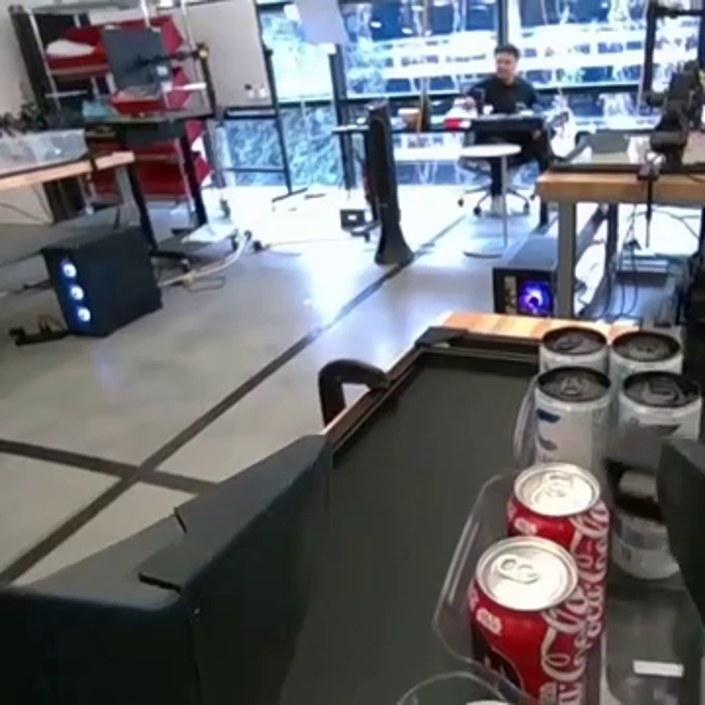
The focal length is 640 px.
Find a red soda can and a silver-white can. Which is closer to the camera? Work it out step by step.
Red soda can: at (527, 604), depth ≈ 32.6 cm
Silver-white can: at (572, 345), depth ≈ 53.3 cm
Compare the depths: 32.6 < 53.3
Answer: red soda can
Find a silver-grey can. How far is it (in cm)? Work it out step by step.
Position in the image: (658, 394)
Endpoints: (617, 399), (701, 407)
Size in the image = √((701 - 617)² + (407 - 399)²) = 84 px
Real size ≈ 5.6 cm
Depth = focal length × real size / size in the image = 640 × 5.6 / 84 = 42.7 cm
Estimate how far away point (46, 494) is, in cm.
217.5
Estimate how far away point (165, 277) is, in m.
4.33
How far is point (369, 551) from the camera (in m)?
0.56
